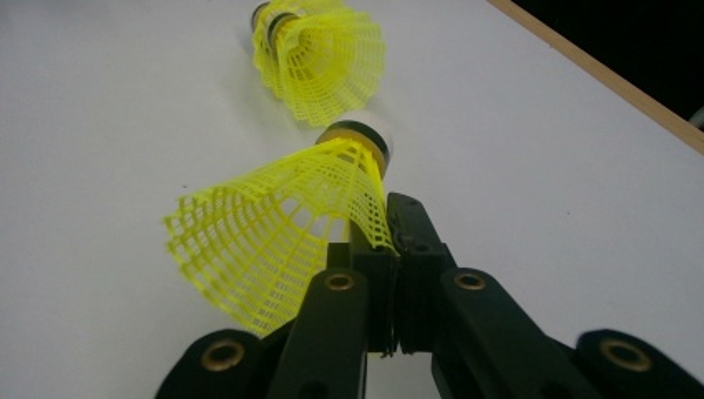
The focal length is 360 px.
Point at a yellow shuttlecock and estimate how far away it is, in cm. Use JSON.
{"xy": [316, 39], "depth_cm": 22.1}
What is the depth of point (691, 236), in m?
0.221
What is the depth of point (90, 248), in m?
0.143
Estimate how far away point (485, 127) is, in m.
0.248
